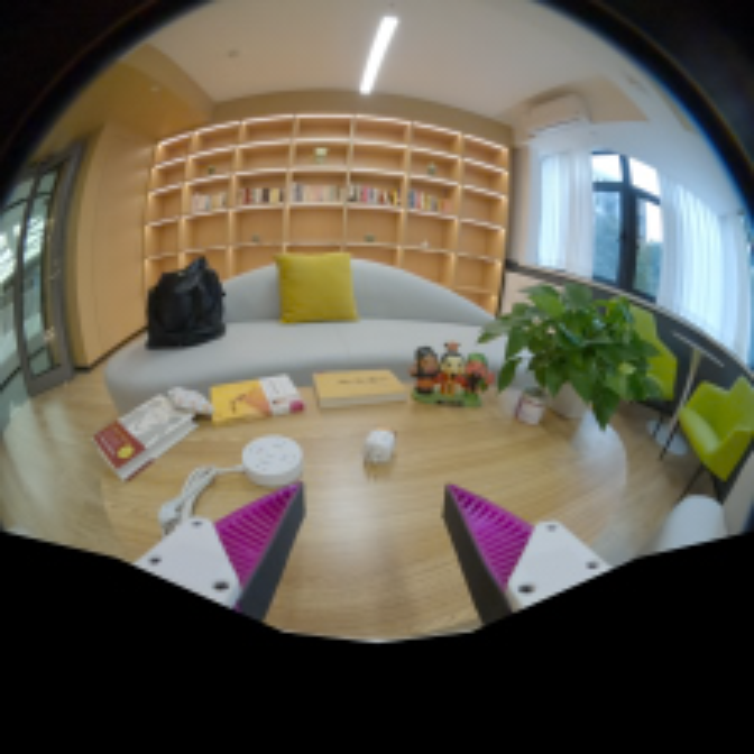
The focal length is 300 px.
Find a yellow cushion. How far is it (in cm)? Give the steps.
Pixel: (311, 287)
Edge pixels: (282, 288), (353, 284)
Size in the image = √((353 − 282)² + (288 − 284)²) = 71 px
Physical size ≈ 35.6 cm
Depth = focal length × physical size / size in the image = 300 × 35.6 / 71 = 150.4 cm
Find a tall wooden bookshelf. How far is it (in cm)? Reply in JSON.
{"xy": [425, 200], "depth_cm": 264.0}
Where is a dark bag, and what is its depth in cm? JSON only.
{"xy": [183, 307], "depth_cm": 93.2}
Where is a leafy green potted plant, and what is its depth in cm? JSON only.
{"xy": [584, 341], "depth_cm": 49.7}
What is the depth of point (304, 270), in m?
1.36
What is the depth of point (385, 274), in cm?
160.2
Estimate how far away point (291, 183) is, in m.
2.25
